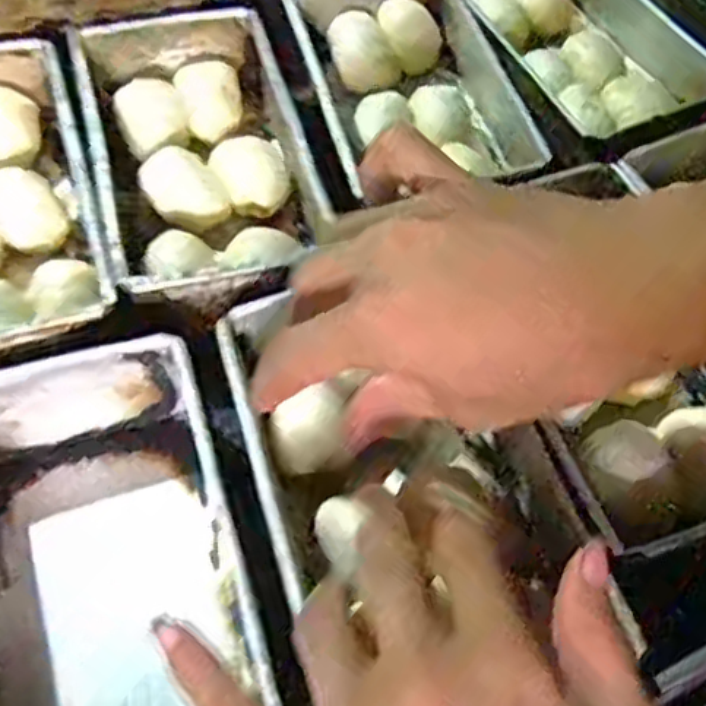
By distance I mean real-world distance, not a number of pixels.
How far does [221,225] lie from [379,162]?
0.536 ft

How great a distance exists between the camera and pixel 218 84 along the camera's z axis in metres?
0.51

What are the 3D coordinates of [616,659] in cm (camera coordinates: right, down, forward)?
(7.1, 8.3, 23.0)

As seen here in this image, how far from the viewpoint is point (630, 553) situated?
0.951 ft

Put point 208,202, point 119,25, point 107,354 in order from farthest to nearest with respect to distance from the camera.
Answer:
point 119,25, point 208,202, point 107,354

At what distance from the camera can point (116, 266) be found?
0.40 meters

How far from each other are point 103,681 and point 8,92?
1.036 ft

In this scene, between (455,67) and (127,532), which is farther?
(455,67)

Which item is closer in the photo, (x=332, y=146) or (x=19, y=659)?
(x=19, y=659)

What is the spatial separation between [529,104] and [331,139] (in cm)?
10.8

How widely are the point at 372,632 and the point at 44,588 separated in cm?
16.7

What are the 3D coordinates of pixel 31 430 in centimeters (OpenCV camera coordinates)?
(-12.8, 3.2, 38.3)

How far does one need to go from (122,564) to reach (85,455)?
0.05 m

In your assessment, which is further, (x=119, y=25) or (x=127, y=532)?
(x=119, y=25)

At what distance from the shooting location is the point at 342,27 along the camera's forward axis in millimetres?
541

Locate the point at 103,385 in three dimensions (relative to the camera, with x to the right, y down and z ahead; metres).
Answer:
(-0.099, 0.014, 0.378)

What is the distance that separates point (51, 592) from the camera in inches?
14.02

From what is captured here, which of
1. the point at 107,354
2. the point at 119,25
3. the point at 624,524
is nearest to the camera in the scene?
the point at 624,524

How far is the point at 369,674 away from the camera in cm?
23.2

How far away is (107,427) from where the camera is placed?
1.295 feet

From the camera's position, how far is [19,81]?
50.8 cm

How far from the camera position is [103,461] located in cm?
39.0

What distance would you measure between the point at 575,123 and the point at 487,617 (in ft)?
1.01
